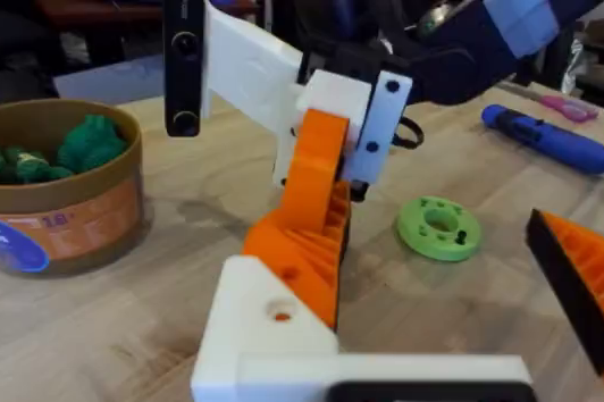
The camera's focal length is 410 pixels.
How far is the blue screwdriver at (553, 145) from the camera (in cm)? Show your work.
Real size ~ 4.3 cm
Edge pixels: (549, 155), (561, 129)
Size in pixels = sqrt((561 - 549)**2 + (155 - 129)**2) = 29 px
Distance from the camera = focal length * real size / size in pixels = 410 * 4.3 / 29 = 60.8 cm
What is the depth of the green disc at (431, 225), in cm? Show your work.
Real size ~ 8.5 cm
Edge pixels: (401, 212), (478, 246)
Size in pixels = sqrt((478 - 401)**2 + (246 - 212)**2) = 84 px
Distance from the camera = focal length * real size / size in pixels = 410 * 8.5 / 84 = 41.5 cm
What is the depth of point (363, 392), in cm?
8.3
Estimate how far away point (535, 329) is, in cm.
36.9
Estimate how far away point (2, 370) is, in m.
0.277
